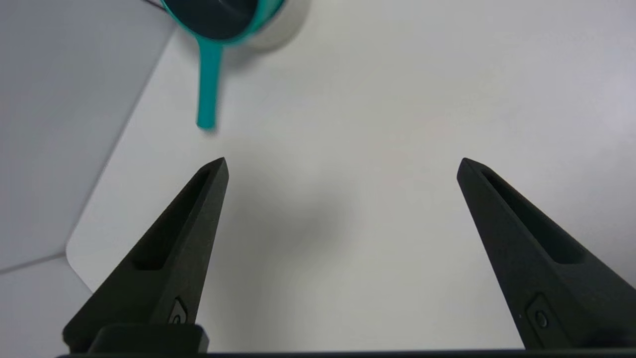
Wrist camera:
The bowl @ column 288, row 25 appears at a camera distance of 34.2 centimeters.
Seen from the camera, of pixel column 318, row 329 and pixel column 196, row 284 the further one is pixel column 318, row 329.
Judging by eye, pixel column 261, row 162 is 38.4 centimeters from the camera.
The distance between the lens and pixel column 408, row 322 is 33.6 centimeters.
Along the camera's viewing axis, pixel column 89, row 194 is 49.1 centimeters out.
In this image, the depth of pixel column 17, row 293 is roughly 42.7 centimeters.
The estimated distance from the bowl @ column 288, row 25 to pixel column 17, row 293 is 49.7 centimeters.
